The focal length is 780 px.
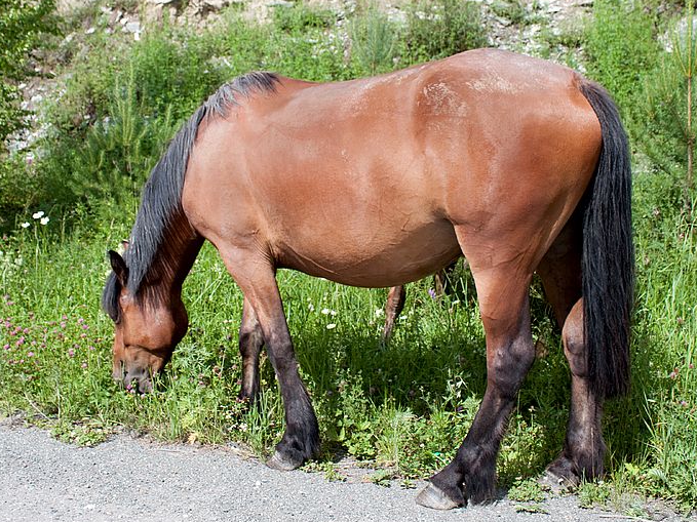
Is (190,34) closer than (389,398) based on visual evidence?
No

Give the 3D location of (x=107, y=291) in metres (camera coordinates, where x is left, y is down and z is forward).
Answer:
(1.55, 0.20, 4.94)

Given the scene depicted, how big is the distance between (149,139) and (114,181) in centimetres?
70

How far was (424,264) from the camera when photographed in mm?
3969

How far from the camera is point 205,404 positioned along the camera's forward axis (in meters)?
4.81

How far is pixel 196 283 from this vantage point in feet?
22.8

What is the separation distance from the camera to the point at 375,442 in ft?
15.1

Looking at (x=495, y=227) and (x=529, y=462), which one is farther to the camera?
(x=529, y=462)

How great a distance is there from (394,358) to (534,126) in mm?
2300

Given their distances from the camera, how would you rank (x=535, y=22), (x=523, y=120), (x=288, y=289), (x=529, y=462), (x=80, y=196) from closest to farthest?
(x=523, y=120) → (x=529, y=462) → (x=288, y=289) → (x=80, y=196) → (x=535, y=22)

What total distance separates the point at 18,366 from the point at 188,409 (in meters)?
1.50

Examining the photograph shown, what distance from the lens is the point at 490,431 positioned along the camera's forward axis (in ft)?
12.5

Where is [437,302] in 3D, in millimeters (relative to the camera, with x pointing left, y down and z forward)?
(-716, 330, 6256)

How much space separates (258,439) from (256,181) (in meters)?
1.53

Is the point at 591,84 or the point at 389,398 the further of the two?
the point at 389,398

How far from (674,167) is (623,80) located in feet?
13.5

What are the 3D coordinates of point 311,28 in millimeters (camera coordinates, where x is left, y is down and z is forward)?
(609, -3832, 12767)

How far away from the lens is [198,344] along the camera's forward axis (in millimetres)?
5484

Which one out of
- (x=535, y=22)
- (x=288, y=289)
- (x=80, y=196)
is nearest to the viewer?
(x=288, y=289)

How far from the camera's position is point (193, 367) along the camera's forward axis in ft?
16.6

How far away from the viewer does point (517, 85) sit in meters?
3.59

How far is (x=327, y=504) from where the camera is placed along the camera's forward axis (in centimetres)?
385

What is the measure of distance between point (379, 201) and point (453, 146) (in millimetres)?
467
